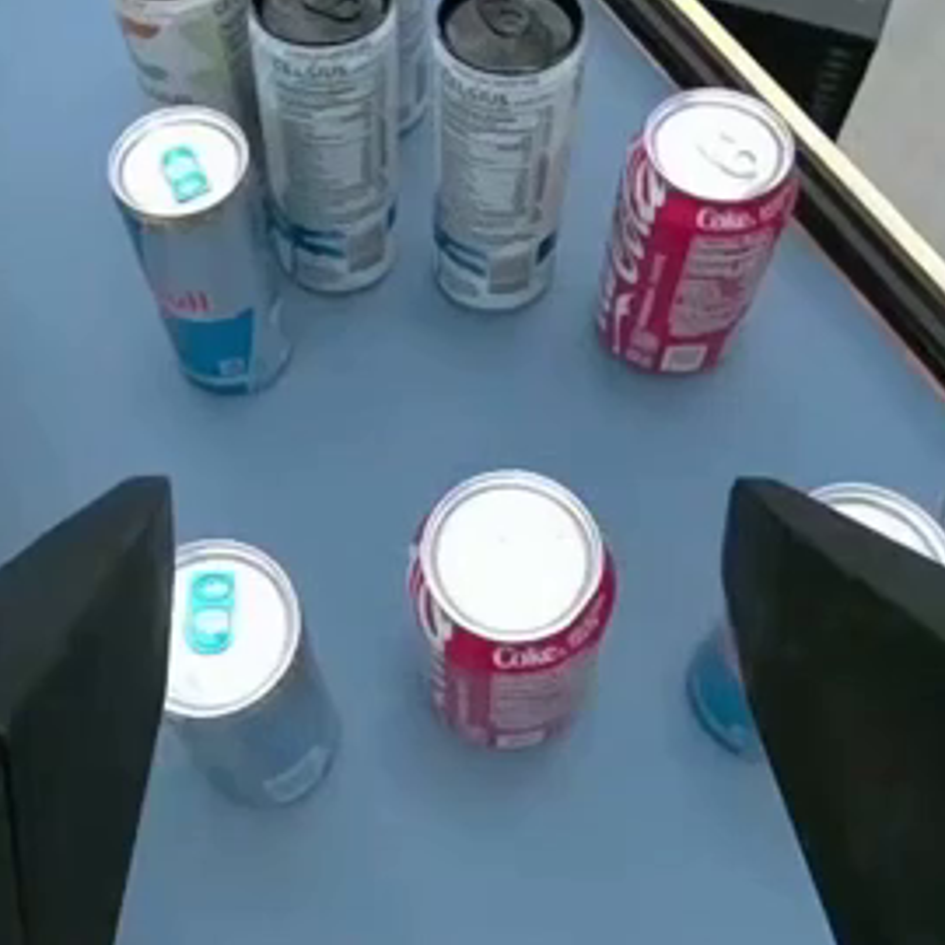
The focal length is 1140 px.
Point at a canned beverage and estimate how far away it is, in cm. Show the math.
Pixel: (187, 187)
Edge pixels: (146, 265), (261, 236)
Apparent size = √((261 − 146)² + (265 − 236)²) = 119 px
Physical size ≈ 4.5 cm
Distance from the camera = focal length × physical size ÷ apparent size = 1140 × 4.5 ÷ 119 = 43.1 cm
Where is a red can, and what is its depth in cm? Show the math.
Pixel: (708, 187)
Edge pixels: (616, 206), (772, 258)
Apparent size = √((772 − 616)² + (258 − 206)²) = 164 px
Physical size ≈ 6.2 cm
Distance from the camera = focal length × physical size ÷ apparent size = 1140 × 6.2 ÷ 164 = 43.1 cm
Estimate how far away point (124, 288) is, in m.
0.554
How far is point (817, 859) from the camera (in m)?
0.088
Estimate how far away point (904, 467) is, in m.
0.478
